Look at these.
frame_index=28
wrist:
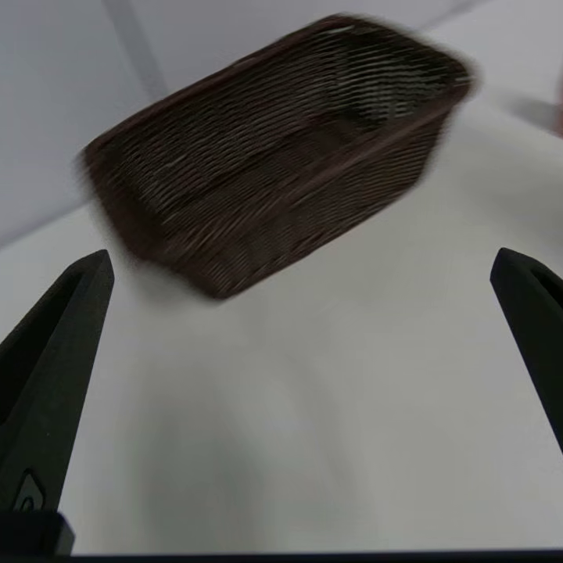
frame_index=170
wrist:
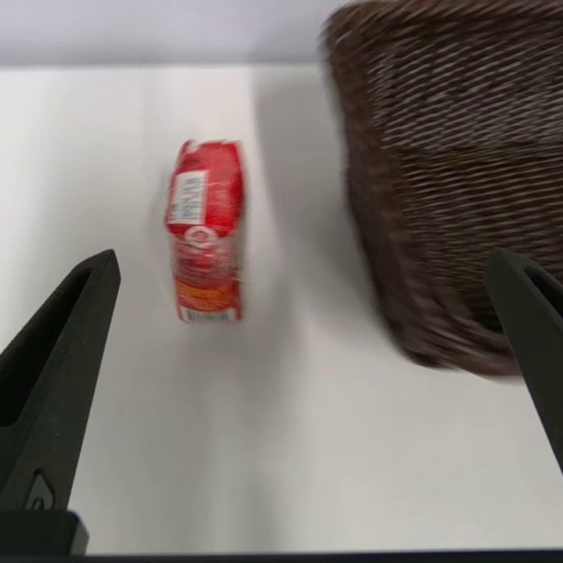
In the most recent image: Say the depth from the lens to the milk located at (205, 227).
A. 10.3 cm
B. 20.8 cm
B
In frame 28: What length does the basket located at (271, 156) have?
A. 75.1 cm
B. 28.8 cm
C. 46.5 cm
B
